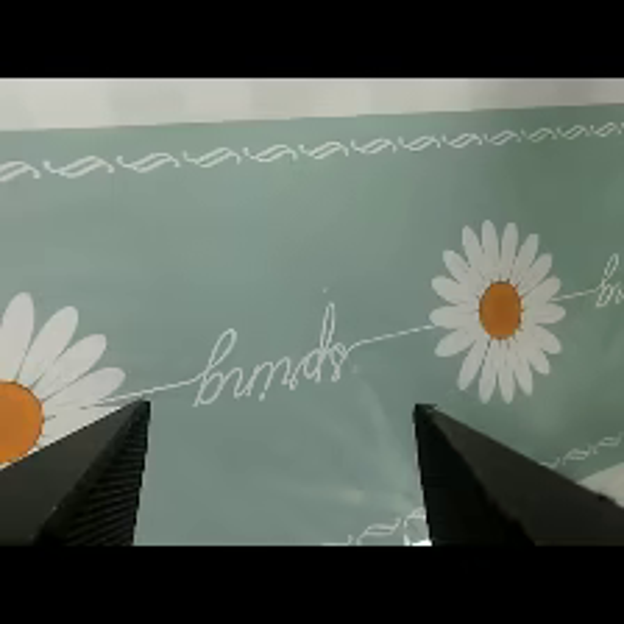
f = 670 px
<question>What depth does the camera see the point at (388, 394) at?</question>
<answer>Somewhere near 40.5 centimeters.</answer>
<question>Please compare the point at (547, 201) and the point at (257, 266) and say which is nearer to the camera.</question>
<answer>The point at (257, 266), it seems.</answer>
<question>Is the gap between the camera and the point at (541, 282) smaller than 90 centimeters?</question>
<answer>Yes.</answer>
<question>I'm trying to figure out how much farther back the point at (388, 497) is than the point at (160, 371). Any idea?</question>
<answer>About 6.4 centimeters further away.</answer>
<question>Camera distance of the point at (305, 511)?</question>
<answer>About 37.9 centimeters from the camera.</answer>
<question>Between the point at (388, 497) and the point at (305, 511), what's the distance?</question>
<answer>Straight line: 5.8 centimeters.</answer>
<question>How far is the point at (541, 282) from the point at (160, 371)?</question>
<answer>Estimated: 27.6 centimeters.</answer>
